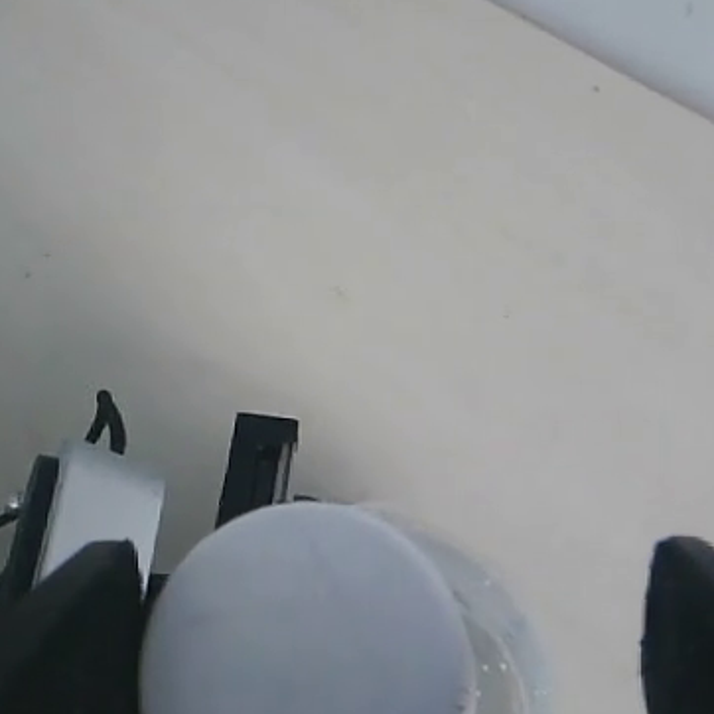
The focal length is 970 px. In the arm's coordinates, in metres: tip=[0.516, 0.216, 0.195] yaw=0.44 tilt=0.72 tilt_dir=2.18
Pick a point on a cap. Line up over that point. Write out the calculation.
Cap: pixel (302, 677)
Spot straight below the gripper: (399, 613)
Error right in the picture ≈ -0.008 m
Error up in the picture ≈ -0.008 m
Picture right, in the arm's axes = (cos(yaw), sin(yaw)) = (cos(0.44), sin(0.44)) = (0.905, 0.426)
Picture up, in the arm's axes = (-sin(yaw), cos(yaw)) = (-0.426, 0.905)
Move = error right × picture right + error up × picture up = -0.008 × (0.905, 0.426) + (-0.008) × (-0.426, 0.905) = (-0.004, -0.011) m
New position = tip + move = (0.516, 0.216) + (-0.004, -0.011) = (0.512, 0.205) m
Distance to move = √((-0.004)² + (-0.011)²) = 0.012 m
Lined up before moving (within 0.02 m)? 0.012 < 0.02, so yes
